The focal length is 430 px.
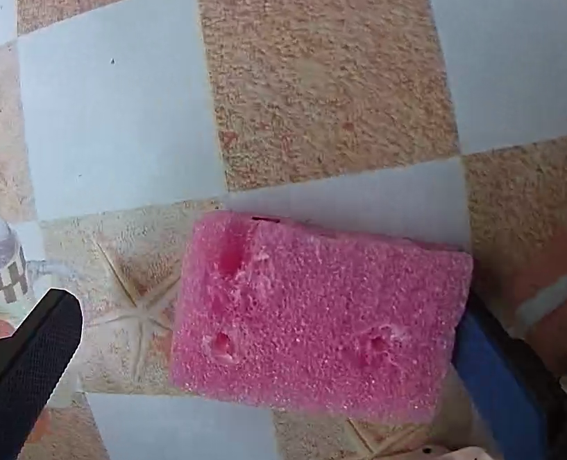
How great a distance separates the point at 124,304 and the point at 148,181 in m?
0.039

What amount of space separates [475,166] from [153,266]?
96 mm

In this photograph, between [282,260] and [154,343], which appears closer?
[282,260]

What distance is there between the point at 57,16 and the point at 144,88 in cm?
4.2

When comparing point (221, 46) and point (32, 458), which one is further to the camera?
point (32, 458)

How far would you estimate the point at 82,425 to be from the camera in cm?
13.6

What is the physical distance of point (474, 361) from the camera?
9.4cm

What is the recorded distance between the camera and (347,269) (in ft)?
0.327

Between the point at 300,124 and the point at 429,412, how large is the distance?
8.5 centimetres

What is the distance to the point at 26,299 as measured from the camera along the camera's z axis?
12.8cm

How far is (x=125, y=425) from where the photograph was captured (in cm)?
13.4

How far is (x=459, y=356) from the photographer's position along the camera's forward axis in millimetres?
102

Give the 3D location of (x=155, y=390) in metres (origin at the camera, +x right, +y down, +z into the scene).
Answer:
(-0.041, 0.054, 0.129)

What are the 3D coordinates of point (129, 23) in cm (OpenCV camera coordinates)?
(-4.5, -6.0, 10.8)

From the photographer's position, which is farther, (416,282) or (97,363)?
(97,363)

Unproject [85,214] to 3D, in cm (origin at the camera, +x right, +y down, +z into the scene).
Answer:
(-6.0, -0.4, 12.0)

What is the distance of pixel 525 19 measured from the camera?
9.9 centimetres

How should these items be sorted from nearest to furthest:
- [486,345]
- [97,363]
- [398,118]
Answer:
[486,345] → [398,118] → [97,363]

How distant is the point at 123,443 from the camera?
0.135 metres

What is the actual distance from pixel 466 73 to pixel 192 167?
8.1 cm

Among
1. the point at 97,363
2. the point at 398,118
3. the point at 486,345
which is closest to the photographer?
the point at 486,345

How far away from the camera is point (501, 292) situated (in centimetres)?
11.5

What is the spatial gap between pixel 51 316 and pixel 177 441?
0.227ft
